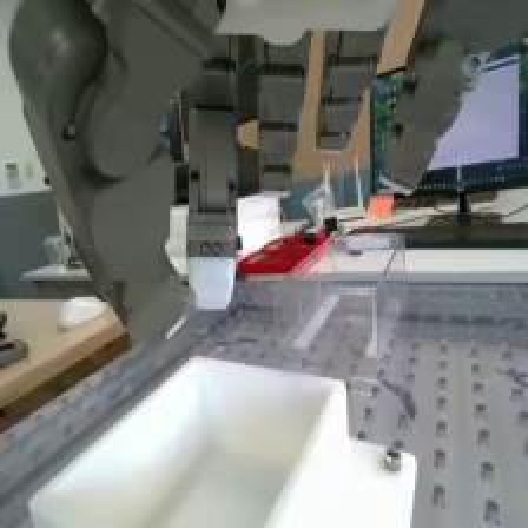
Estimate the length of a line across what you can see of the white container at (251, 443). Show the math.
Physical size ≈ 12.4 cm
Edges: (93, 443), (347, 443)
Size in pixels = 347 - 93 = 254 px
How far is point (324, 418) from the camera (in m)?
0.146
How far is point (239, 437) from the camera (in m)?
0.194
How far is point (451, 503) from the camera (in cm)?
17.2
